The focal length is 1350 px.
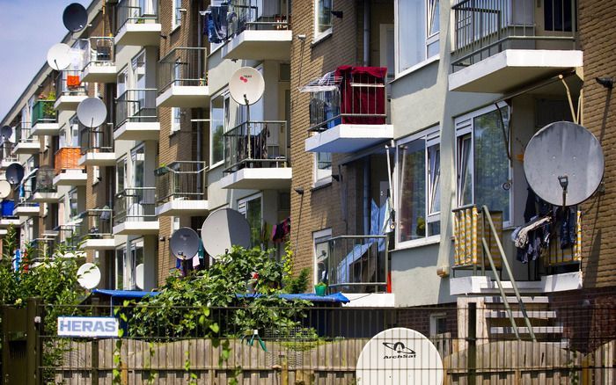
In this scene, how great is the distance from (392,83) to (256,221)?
374 inches

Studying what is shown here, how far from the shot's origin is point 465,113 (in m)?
21.1

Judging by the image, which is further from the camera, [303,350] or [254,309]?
[254,309]

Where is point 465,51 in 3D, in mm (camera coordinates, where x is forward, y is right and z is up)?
(20547, 2392, 2150)

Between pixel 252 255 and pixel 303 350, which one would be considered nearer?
pixel 303 350

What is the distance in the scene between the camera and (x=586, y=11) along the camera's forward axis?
1773 centimetres

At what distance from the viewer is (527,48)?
61.9ft

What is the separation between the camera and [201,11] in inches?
1395

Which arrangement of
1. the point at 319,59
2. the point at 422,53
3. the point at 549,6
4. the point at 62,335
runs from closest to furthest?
the point at 62,335, the point at 549,6, the point at 422,53, the point at 319,59

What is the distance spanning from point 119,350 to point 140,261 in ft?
100

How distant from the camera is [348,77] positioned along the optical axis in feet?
78.9

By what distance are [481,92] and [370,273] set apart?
208 inches

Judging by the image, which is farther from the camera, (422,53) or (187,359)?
(422,53)

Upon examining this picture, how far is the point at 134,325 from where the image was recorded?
53.3 feet

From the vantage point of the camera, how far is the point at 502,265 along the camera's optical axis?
19.4m

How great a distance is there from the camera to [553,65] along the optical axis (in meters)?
18.0

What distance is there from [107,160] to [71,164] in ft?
23.2

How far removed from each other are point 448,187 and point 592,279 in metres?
4.44

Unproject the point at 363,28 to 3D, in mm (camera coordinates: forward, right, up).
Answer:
(25688, 1064, 3124)

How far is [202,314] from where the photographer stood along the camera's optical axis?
46.3 ft

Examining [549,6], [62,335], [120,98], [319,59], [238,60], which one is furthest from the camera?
[120,98]

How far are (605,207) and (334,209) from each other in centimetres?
998

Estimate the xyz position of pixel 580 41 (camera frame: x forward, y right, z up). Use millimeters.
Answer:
(18000, 3633, 2013)
